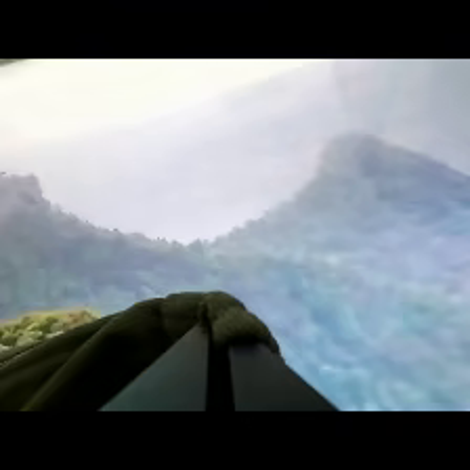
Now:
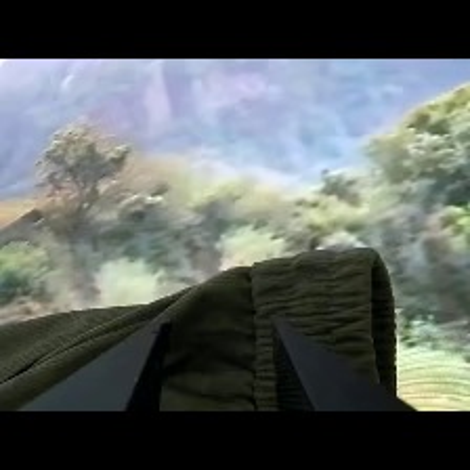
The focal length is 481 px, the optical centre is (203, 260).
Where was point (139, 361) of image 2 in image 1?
on the gripper
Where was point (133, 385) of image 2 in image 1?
on the gripper
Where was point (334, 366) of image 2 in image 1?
on the gripper
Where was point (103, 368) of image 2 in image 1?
on the gripper
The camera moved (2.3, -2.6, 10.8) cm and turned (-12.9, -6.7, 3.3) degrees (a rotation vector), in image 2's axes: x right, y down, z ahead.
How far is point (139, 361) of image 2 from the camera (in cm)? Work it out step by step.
Same point in image 1: it moves with the camera, so can't triangulate
Depth ≈ 15.1 cm
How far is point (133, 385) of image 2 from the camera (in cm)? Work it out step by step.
Same point in image 1: it moves with the camera, so can't triangulate
Depth ≈ 13.8 cm
